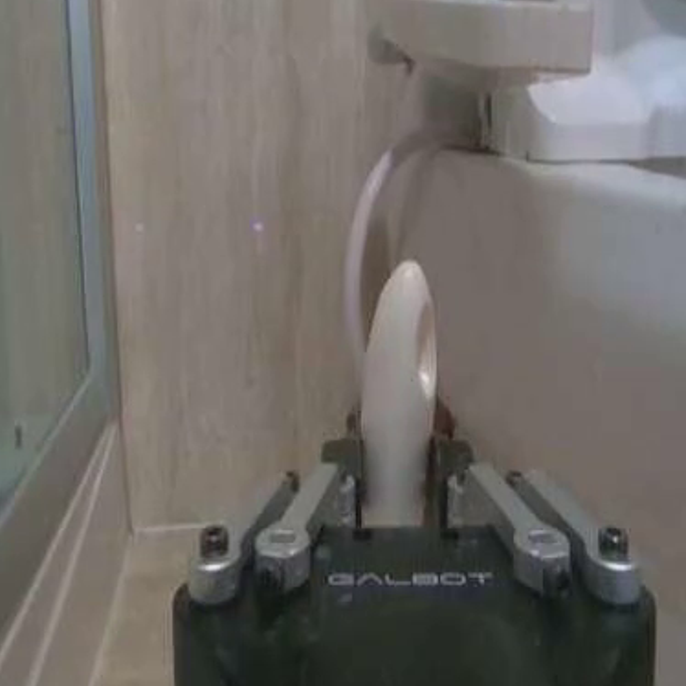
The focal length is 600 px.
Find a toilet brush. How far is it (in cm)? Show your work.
Position in the image: (402, 386)
Endpoints: (362, 394), (435, 394)
Size in the image = 435 − 362 = 73 px
Real size ≈ 2.5 cm
Depth = focal length × real size / size in the image = 600 × 2.5 / 73 = 20.5 cm
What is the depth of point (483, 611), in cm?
11.8
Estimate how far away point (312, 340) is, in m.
0.780
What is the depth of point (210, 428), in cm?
75.5
